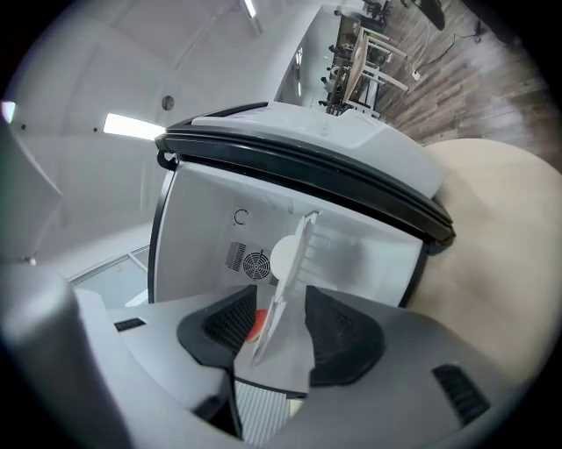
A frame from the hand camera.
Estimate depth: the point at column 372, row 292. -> 21.5cm
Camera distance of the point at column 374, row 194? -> 12.1cm
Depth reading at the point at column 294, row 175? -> 13.7cm
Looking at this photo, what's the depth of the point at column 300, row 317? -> 37.4cm
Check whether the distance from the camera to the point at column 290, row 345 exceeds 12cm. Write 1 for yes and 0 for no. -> 1
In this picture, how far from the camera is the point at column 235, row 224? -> 39.2cm
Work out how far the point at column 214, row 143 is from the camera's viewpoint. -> 13.2cm
